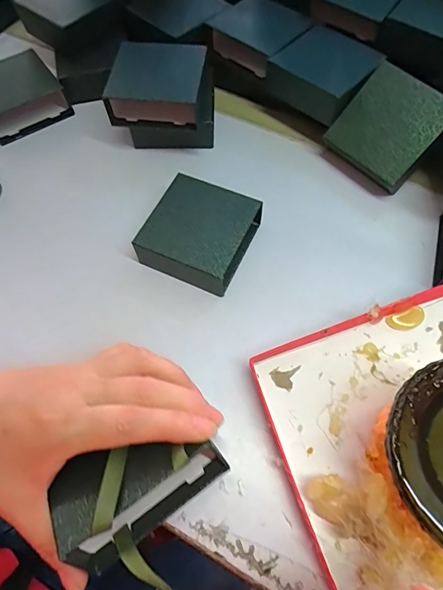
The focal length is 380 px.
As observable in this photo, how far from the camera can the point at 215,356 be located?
1.117 feet

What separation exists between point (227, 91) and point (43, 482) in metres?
0.48

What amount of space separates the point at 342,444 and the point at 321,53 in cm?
38.9

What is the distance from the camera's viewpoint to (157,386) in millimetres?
220

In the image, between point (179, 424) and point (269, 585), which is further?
point (269, 585)

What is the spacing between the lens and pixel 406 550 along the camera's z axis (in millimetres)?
224

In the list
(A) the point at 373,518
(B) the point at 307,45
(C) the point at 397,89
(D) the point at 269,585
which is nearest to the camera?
(A) the point at 373,518

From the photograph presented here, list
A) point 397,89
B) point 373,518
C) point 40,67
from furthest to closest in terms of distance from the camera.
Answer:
point 40,67 → point 397,89 → point 373,518

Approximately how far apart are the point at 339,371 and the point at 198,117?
11.25 inches

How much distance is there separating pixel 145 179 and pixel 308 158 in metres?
0.19

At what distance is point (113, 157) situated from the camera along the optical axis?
1.401ft

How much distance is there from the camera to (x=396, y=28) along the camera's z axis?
1.327 feet

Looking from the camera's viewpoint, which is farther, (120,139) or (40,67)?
(40,67)

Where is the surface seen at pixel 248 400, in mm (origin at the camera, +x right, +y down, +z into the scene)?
(23, 88, 318)

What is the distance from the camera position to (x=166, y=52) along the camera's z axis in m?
0.39

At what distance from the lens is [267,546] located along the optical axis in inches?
10.68

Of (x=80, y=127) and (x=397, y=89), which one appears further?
(x=80, y=127)

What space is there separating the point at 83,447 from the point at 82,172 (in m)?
0.32

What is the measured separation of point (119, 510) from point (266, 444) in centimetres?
13.5

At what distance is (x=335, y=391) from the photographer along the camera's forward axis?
0.31 meters

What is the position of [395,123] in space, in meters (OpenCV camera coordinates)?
(0.169, -0.167, 0.373)

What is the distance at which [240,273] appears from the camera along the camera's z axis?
0.37 meters

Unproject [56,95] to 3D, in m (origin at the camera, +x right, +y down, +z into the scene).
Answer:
(-0.187, -0.227, 0.434)
